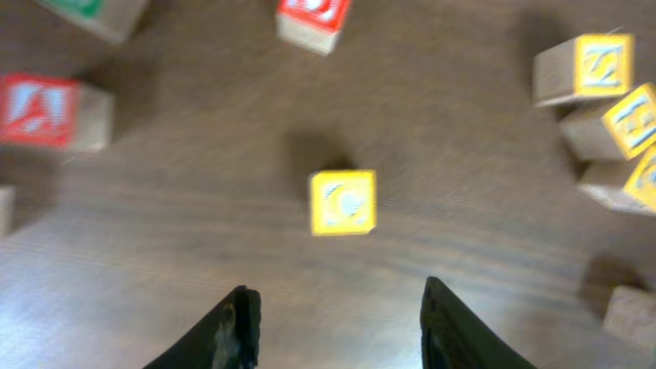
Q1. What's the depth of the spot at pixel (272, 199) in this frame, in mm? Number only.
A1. 194

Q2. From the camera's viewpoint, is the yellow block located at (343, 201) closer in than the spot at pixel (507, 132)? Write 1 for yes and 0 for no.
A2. 1

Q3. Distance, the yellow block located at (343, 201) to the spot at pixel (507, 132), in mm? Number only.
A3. 118

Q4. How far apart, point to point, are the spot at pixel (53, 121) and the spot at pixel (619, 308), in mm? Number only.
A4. 340

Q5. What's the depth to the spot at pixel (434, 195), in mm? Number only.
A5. 203

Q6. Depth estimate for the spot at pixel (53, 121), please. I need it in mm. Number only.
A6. 151

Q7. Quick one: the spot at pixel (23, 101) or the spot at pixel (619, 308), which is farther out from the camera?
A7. spot at pixel (619, 308)

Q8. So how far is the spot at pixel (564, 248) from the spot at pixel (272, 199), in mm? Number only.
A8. 190

